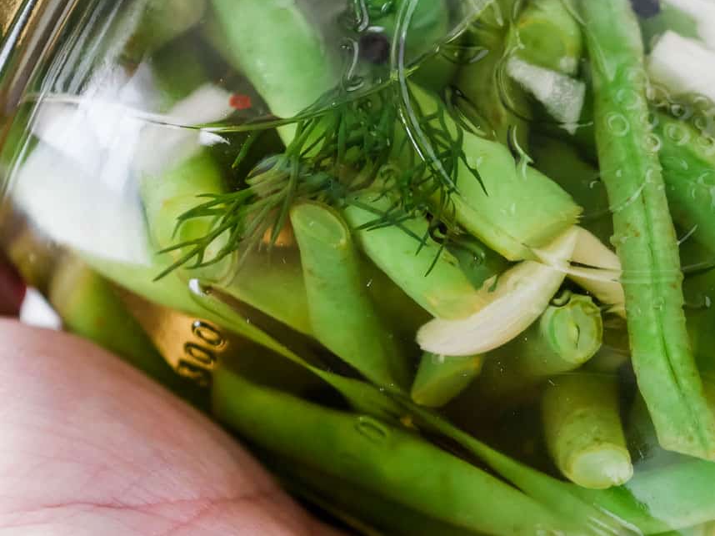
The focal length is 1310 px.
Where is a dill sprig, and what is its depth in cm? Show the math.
Pixel: (336, 174)
Edge pixels: (162, 248), (463, 131)
Span in pixels = sqrt((463 - 162)^2 + (248 - 131)^2) = 323 px
Real span ≈ 4.9 cm
Distance = focal length * real span / span in pixels = 1310 * 4.9 / 323 = 19.9 cm
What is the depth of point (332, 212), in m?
0.197
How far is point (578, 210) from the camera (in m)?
0.198
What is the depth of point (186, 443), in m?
0.230
